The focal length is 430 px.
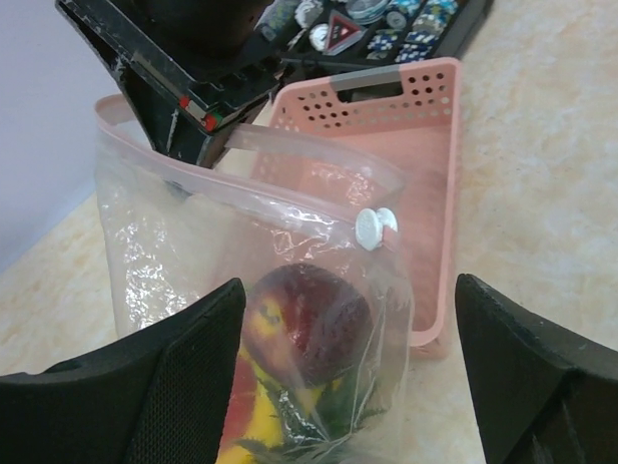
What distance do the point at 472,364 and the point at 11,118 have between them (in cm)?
70.9

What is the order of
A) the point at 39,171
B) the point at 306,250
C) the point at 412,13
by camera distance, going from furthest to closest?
the point at 39,171 > the point at 412,13 > the point at 306,250

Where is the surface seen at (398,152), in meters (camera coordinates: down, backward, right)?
(-0.092, -0.493, 0.104)

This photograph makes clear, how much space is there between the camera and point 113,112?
239 mm

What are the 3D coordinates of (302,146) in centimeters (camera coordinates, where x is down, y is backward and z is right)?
(-4.9, -25.0, -0.3)

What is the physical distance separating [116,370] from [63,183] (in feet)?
2.423

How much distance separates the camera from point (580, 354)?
81 mm

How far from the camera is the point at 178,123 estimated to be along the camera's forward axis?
9.51 inches

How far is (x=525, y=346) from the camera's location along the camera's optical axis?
0.085 metres

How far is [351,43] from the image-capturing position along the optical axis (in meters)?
0.570

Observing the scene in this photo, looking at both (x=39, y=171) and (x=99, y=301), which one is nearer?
(x=99, y=301)

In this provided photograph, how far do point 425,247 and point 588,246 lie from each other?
142 millimetres

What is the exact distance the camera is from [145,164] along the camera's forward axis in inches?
7.64

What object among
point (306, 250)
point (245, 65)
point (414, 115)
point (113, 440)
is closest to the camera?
point (113, 440)

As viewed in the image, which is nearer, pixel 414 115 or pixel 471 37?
pixel 414 115

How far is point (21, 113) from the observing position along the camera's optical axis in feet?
2.077

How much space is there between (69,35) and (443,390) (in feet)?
2.134

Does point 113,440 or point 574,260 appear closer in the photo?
point 113,440

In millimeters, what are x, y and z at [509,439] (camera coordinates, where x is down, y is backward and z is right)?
(45, -90, 44)

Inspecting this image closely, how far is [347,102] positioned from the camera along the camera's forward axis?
1.641 feet

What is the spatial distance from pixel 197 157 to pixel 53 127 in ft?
1.738

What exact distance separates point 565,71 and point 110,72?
1.508 feet

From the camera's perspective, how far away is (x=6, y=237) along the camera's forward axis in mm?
703
